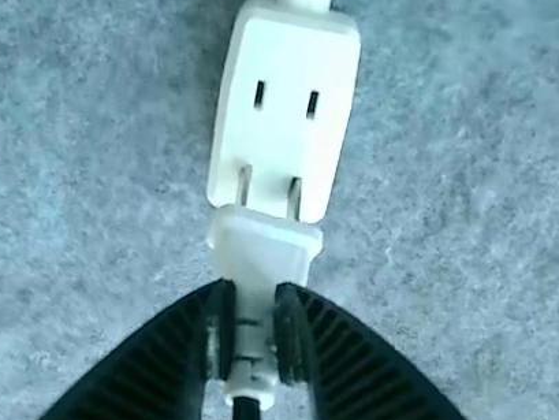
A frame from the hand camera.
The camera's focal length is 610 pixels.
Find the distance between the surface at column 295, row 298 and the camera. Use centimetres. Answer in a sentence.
The z-distance from the camera to the surface at column 295, row 298 is 12.2 cm.
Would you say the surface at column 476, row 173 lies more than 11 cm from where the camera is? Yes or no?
Yes
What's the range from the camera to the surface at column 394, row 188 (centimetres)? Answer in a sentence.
The surface at column 394, row 188 lies at roughly 15.6 cm from the camera.
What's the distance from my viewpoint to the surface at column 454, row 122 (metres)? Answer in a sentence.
In this image, the depth of the surface at column 454, row 122 is roughly 0.147 m.
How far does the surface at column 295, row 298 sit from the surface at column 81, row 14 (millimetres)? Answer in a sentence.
The surface at column 295, row 298 lies at a distance from the surface at column 81, row 14 of about 79 mm.
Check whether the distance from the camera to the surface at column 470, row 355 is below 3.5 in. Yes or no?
No
